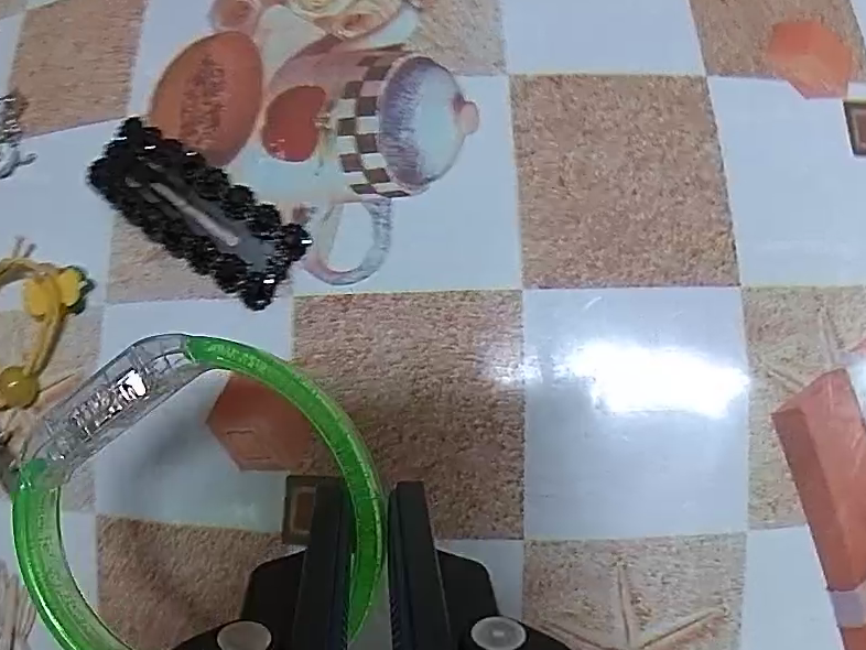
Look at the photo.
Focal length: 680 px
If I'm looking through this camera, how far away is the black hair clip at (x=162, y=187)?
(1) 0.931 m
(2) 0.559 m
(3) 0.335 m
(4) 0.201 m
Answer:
4
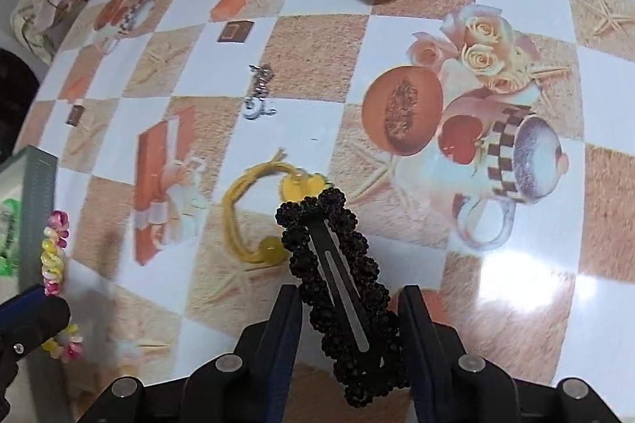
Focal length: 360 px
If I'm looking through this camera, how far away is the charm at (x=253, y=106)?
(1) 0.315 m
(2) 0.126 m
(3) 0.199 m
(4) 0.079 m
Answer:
3
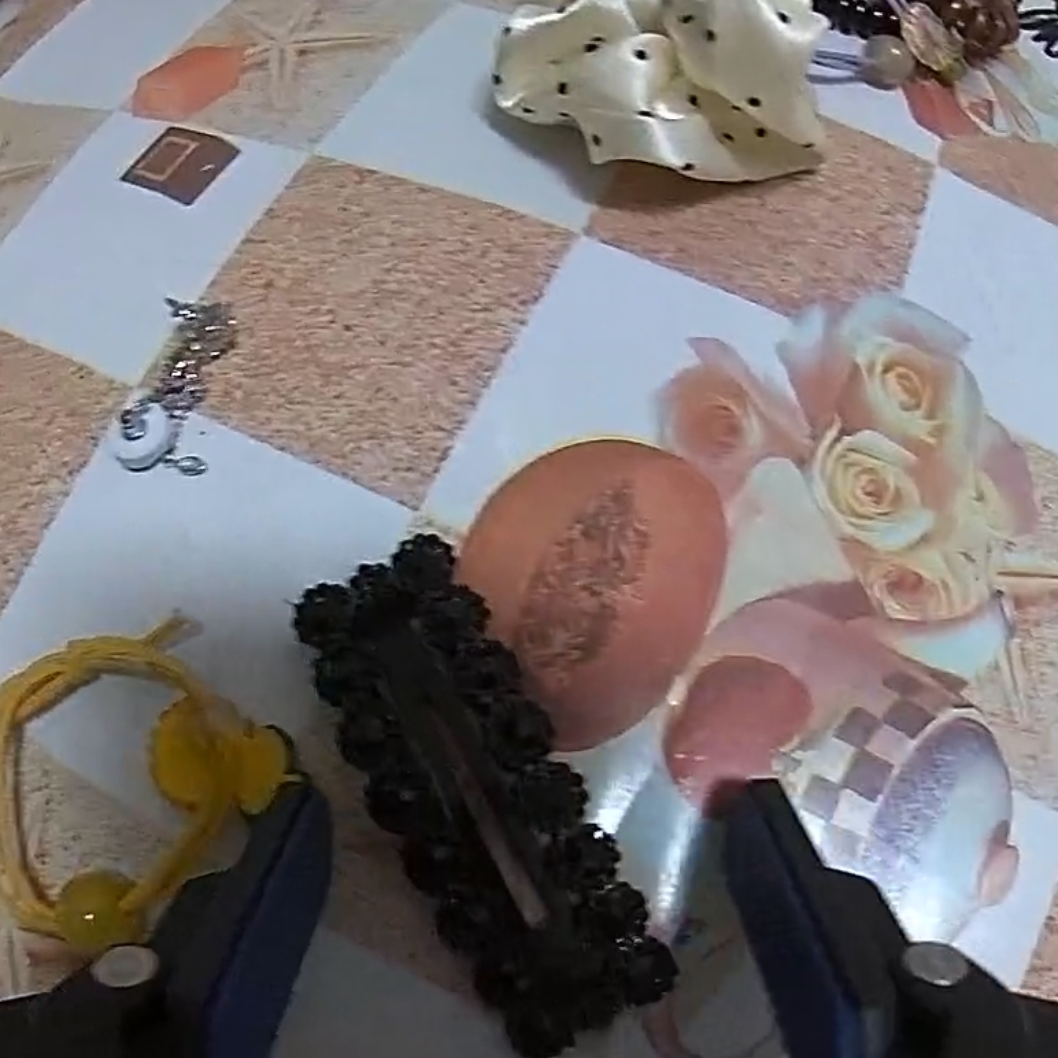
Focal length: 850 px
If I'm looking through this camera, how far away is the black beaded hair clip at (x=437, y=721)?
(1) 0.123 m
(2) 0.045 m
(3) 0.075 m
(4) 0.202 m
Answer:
1
